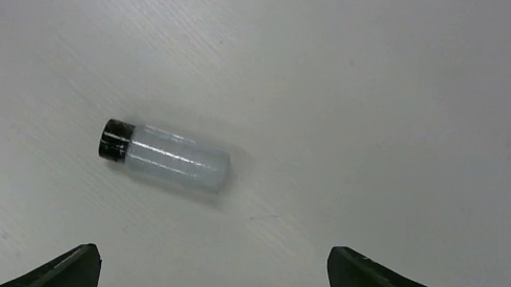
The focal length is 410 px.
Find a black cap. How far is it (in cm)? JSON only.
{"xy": [116, 138], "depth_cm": 28.1}
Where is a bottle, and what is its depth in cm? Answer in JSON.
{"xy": [153, 151], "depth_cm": 28.2}
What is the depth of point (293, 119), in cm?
31.4
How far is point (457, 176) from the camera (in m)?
0.322
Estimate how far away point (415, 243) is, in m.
0.326
